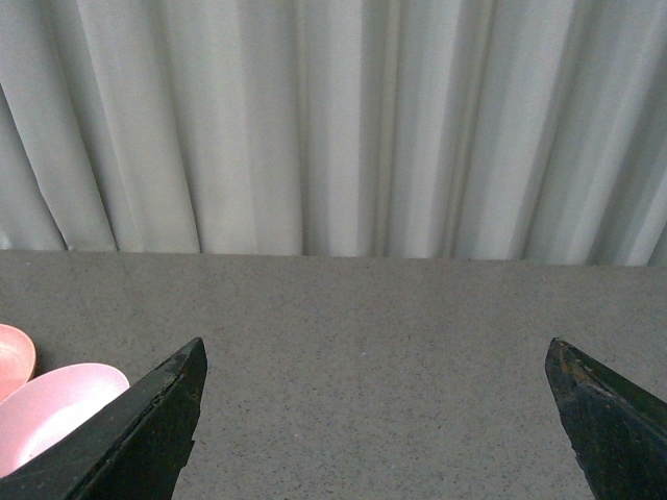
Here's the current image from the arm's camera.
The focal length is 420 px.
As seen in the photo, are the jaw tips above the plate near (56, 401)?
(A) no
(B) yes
B
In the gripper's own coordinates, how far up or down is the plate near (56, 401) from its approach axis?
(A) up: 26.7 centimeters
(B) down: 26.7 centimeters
B
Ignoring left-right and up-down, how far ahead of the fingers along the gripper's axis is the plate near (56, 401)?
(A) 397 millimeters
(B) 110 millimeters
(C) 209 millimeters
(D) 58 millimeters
C
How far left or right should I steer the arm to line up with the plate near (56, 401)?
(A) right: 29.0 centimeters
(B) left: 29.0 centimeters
B
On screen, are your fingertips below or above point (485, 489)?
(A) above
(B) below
A
